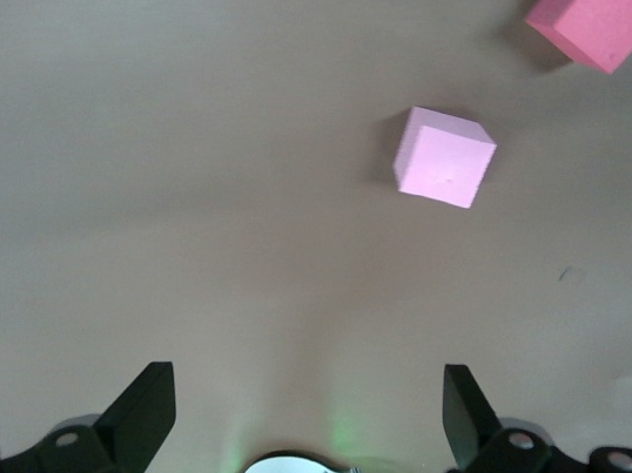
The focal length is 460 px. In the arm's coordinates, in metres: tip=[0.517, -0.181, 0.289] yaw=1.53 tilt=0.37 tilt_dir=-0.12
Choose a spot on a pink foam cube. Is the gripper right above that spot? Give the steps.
Pink foam cube: pixel (604, 4)
Where the gripper would land: (333, 144)
Gap right in the picture ≈ 0.194 m
Gap up in the picture ≈ 0.119 m
Picture right, in the arm's axes = (cos(yaw), sin(yaw)) = (cos(1.53), sin(1.53)) = (0.041, 0.999)
Picture up, in the arm's axes = (-sin(yaw), cos(yaw)) = (-0.999, 0.041)
Move = gap right × picture right + gap up × picture up = 0.194 × (0.041, 0.999) + 0.119 × (-0.999, 0.041) = (-0.111, 0.199) m
Target = tip + move = (0.517, -0.181) + (-0.111, 0.199) = (0.406, 0.018) m
Distance to move = √((-0.111)² + 0.199²) = 0.228 m
Lined up (within 0.02 m)? 0.228 ≥ 0.02, so no
